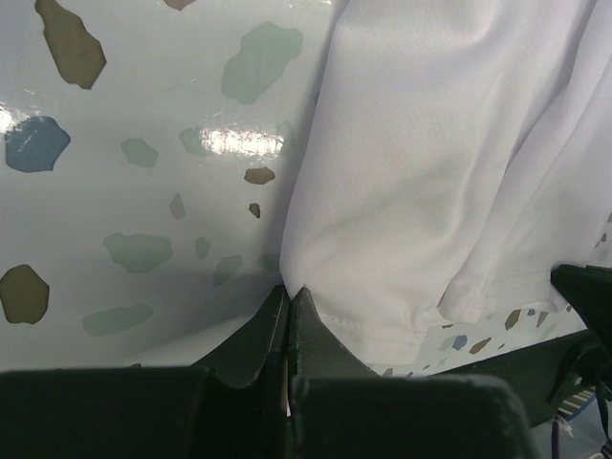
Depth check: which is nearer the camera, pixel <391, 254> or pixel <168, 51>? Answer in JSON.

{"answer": "pixel <168, 51>"}

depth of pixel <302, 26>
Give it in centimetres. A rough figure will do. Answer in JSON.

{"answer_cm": 11}

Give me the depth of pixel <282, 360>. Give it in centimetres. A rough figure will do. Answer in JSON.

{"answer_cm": 8}

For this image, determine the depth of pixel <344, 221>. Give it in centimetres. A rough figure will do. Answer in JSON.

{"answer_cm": 14}

